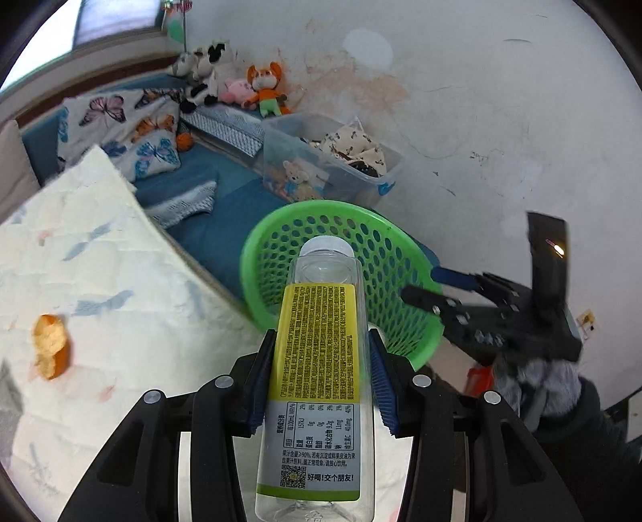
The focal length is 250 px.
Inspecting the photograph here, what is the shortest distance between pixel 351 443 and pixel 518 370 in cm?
18.9

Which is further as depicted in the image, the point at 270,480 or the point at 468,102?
the point at 468,102

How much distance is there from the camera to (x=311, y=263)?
0.135 meters

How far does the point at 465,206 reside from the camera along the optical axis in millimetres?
754

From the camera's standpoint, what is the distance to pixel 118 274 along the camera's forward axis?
0.206 meters

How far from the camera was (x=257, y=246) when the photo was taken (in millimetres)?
282

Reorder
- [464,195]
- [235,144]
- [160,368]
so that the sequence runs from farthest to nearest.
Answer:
[235,144] → [464,195] → [160,368]

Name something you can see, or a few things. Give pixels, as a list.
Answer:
- clear yellow-labelled bottle [317, 385]

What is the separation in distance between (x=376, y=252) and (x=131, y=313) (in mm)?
367

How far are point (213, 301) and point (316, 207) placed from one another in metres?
0.209

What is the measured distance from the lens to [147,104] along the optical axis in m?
0.660

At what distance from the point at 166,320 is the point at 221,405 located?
17.8 cm

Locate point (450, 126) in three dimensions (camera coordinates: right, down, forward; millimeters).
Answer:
(425, -481, 623)

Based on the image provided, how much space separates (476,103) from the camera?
523mm

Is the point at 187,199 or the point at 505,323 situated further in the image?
the point at 187,199

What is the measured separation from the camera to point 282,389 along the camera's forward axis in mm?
84

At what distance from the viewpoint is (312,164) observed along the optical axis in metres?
0.678

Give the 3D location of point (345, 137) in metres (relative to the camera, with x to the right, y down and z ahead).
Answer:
(0.078, -0.422, 0.683)
